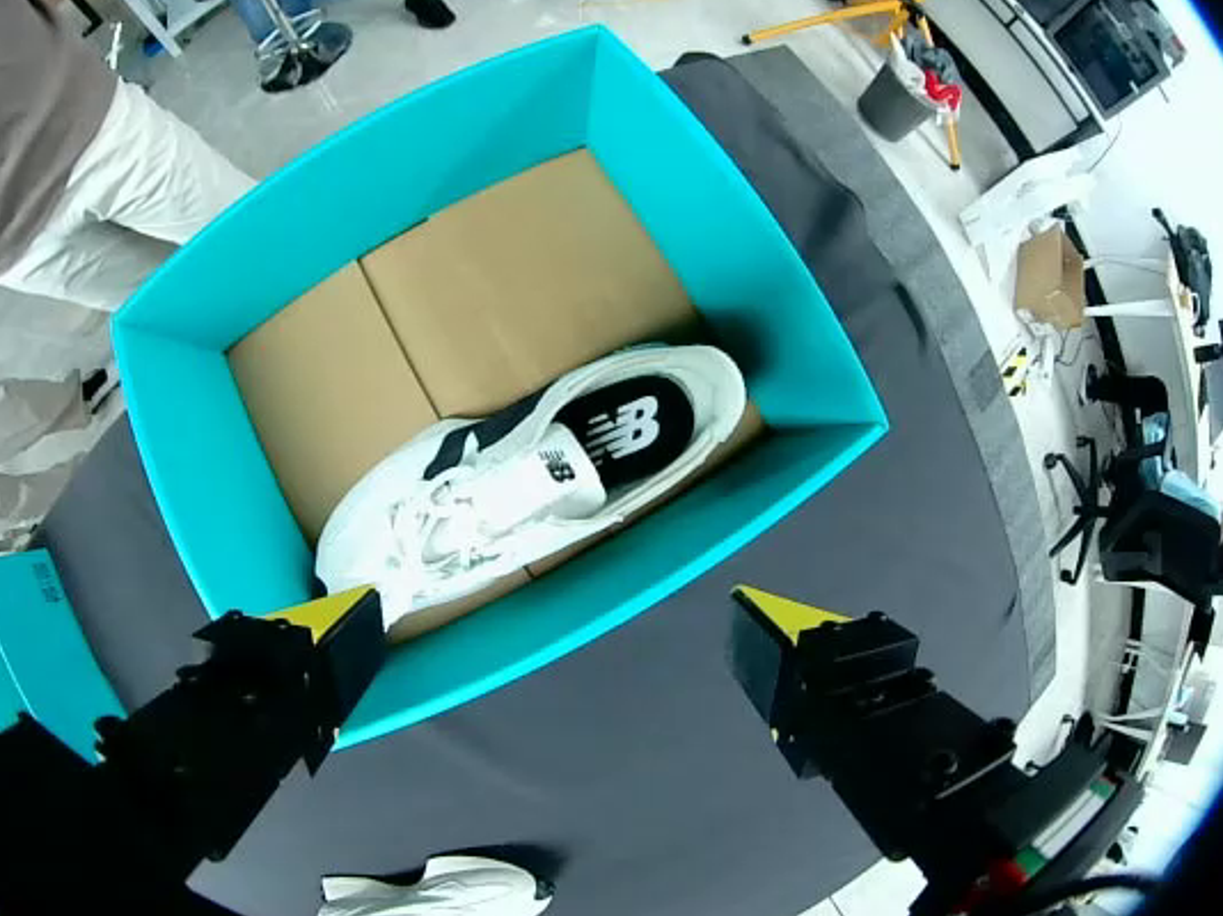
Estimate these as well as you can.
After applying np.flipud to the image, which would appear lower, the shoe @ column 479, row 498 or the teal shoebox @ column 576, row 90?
The teal shoebox.
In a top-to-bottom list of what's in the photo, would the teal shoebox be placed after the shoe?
No.
